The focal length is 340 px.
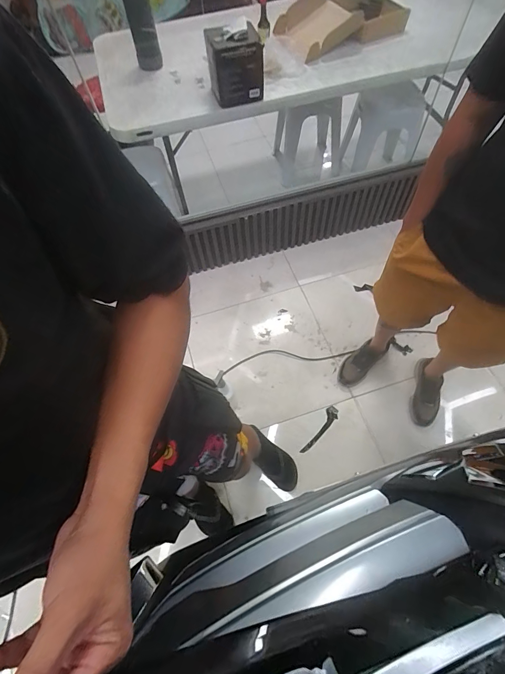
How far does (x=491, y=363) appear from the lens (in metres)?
0.941

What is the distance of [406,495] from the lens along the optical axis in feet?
1.391

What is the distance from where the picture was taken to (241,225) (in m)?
1.566

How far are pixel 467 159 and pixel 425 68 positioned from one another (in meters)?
0.986

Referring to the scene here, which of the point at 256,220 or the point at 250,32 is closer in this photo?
the point at 250,32

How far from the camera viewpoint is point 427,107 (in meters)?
1.830

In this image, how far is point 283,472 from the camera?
1275mm

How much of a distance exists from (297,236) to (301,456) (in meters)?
1.062

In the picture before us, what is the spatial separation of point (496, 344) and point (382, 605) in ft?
2.588

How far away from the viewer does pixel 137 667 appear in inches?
13.69

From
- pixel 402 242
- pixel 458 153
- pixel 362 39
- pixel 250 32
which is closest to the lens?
pixel 458 153

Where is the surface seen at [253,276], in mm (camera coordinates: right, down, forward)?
(4, -303, 1704)

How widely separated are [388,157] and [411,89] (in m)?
0.323

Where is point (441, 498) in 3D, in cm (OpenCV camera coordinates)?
(21.7, 18.5, 39.1)

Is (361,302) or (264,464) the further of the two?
(361,302)

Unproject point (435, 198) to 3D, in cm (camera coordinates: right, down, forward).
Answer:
(39.2, -29.6, 73.0)

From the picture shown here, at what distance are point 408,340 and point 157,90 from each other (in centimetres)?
144.5

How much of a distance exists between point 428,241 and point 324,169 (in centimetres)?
191.0

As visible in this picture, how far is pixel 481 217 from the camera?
0.654 metres

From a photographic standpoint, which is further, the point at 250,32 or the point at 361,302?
the point at 361,302

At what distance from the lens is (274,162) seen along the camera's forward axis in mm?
2194

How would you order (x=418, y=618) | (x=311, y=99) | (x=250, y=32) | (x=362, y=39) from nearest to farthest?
(x=418, y=618), (x=250, y=32), (x=311, y=99), (x=362, y=39)

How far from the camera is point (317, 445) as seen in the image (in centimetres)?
133.6
